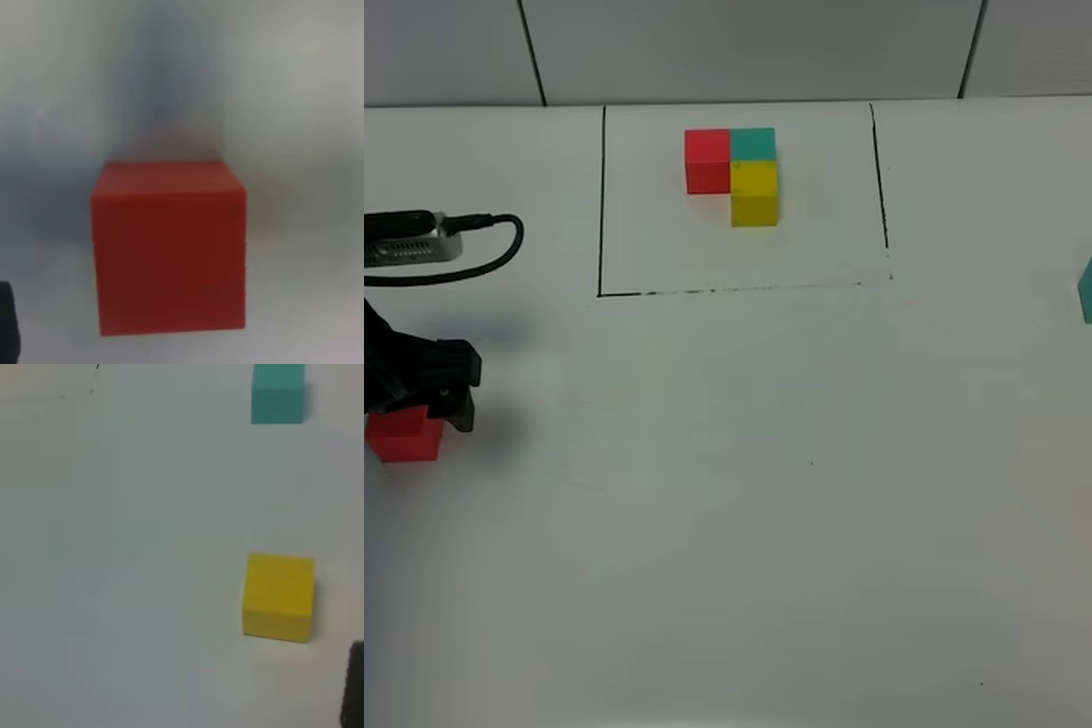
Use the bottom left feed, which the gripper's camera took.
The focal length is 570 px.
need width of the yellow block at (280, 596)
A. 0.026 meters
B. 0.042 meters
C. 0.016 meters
B
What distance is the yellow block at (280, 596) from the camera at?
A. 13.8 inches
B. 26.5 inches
A
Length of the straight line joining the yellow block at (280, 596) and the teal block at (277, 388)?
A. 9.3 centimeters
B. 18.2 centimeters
B
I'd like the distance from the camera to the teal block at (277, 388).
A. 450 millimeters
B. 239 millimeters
A
